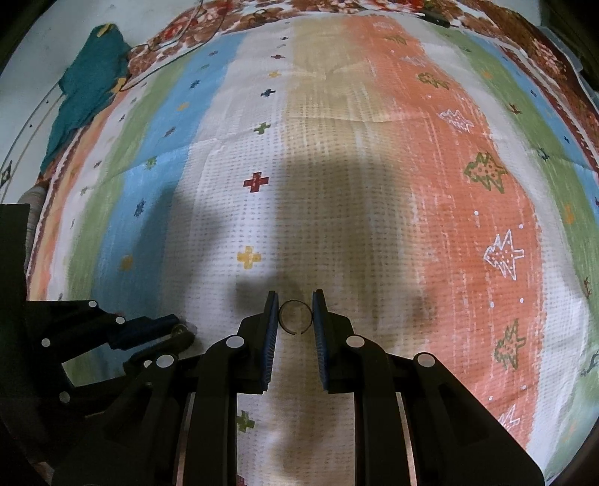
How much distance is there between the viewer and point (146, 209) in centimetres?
19.6

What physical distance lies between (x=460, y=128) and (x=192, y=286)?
10.56 inches

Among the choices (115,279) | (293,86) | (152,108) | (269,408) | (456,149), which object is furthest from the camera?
(152,108)

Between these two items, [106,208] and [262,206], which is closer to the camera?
[262,206]

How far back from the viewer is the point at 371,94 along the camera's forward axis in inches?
7.25

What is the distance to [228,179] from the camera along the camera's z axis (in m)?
0.178

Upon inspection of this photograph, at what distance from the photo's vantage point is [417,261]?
132mm

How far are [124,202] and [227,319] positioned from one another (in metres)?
0.199

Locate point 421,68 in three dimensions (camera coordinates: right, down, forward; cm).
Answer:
(15.3, -21.9, 19.3)

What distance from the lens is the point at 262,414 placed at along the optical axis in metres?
0.114

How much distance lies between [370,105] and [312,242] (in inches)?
5.68

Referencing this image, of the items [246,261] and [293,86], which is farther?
[293,86]

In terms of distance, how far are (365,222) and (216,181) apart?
4.87 inches

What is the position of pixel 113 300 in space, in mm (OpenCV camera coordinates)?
(-186, 56, 171)

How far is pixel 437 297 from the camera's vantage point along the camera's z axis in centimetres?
12.3

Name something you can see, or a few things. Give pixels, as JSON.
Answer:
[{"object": "thin metal ring", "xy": [295, 316]}]

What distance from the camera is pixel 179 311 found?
15.1 cm

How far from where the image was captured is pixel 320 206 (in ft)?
0.507
